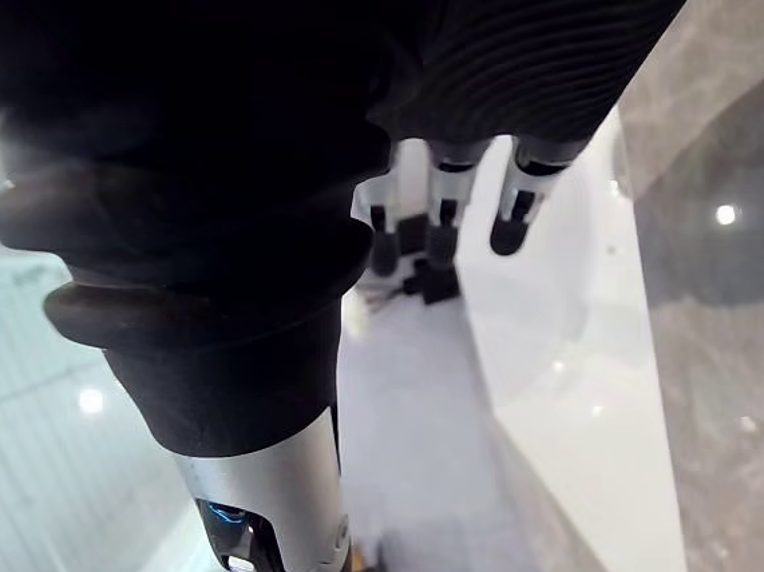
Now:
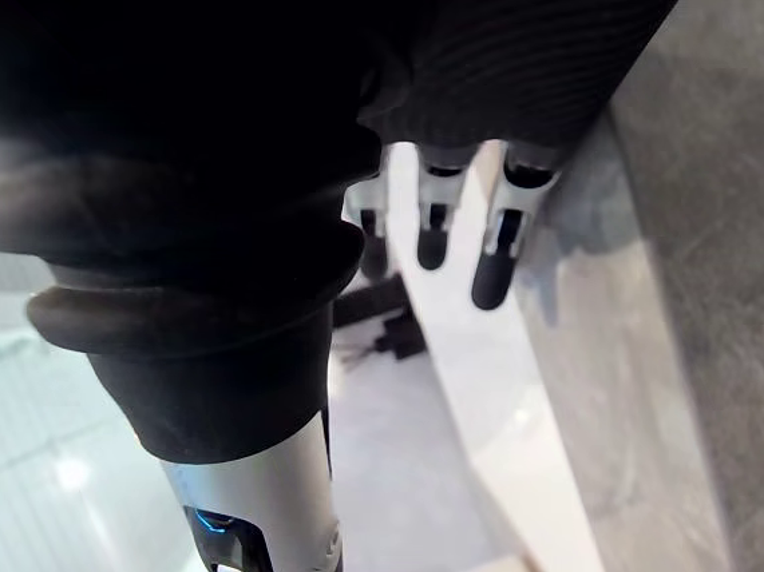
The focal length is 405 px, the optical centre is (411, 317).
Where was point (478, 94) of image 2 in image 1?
on the gripper
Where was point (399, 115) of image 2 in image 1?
on the gripper
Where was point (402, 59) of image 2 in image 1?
on the gripper
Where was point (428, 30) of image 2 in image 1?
on the gripper
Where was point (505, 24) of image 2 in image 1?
on the gripper
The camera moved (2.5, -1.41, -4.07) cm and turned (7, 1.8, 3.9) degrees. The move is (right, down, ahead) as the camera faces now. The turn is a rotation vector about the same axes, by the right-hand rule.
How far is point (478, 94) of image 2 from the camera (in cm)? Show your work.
Same point in image 1: it moves with the camera, so can't triangulate
Estimated depth ≈ 8.0 cm
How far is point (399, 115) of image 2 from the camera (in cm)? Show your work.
Same point in image 1: it moves with the camera, so can't triangulate
Estimated depth ≈ 8.8 cm
